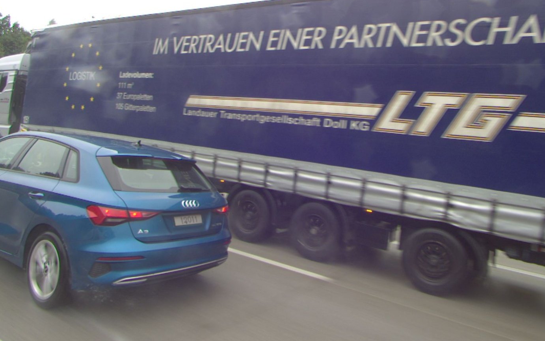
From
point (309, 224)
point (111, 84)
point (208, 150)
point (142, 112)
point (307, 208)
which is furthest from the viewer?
point (111, 84)

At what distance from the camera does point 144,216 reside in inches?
110

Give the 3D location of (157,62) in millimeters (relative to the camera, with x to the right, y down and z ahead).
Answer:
(-2379, -2153, 8195)

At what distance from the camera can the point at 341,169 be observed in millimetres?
5682

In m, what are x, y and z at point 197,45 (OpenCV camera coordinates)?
(-1.44, -2.32, 7.55)

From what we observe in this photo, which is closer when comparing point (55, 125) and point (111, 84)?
point (111, 84)

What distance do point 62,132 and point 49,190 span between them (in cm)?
732

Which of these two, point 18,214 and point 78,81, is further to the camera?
point 78,81

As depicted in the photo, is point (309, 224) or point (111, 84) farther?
point (111, 84)

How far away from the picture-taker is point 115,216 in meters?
2.87

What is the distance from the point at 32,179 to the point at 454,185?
4.52 m

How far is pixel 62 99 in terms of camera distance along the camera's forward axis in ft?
33.3

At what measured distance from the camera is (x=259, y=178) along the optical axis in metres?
3.08

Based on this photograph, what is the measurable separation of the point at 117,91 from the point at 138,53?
96 cm

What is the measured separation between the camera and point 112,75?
909 cm

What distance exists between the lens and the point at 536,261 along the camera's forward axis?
5600 millimetres

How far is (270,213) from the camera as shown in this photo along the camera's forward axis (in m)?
2.96

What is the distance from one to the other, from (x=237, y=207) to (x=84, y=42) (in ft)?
29.0

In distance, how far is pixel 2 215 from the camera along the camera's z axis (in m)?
3.75

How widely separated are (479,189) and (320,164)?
226cm

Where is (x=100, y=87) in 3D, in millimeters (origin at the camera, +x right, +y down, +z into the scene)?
(-3993, -1854, 9296)

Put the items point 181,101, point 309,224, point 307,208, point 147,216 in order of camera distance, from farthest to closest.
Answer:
point 181,101
point 307,208
point 309,224
point 147,216

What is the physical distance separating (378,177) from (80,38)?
8.33 meters
